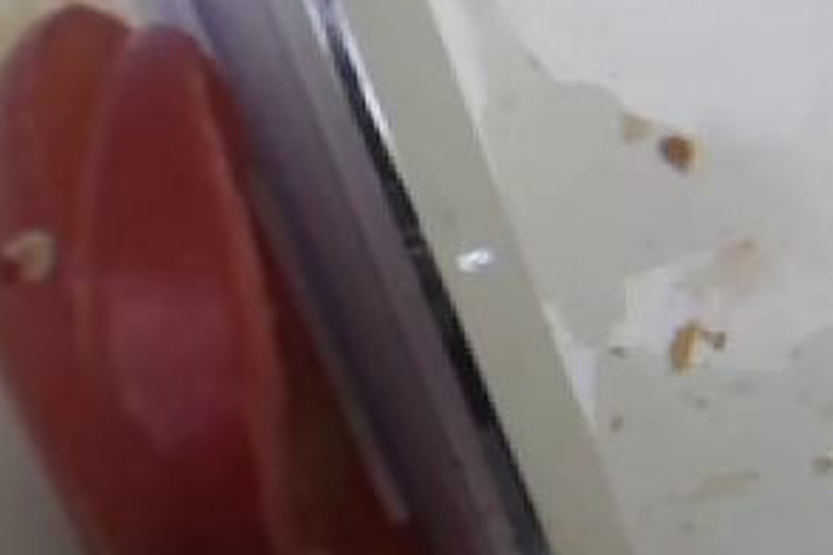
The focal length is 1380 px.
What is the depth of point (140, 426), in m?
0.112
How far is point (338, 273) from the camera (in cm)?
16.2
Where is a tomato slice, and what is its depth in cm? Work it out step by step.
Pixel: (148, 335)
Edge pixels: (75, 518), (338, 405)
Size in the image = √((338 − 75)² + (518 − 405)²) = 286 px
Actual size ≈ 2.5 cm
Distance from the camera = focal length × actual size ÷ size in the image = 1380 × 2.5 ÷ 286 = 12.1 cm
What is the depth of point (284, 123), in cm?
15.7
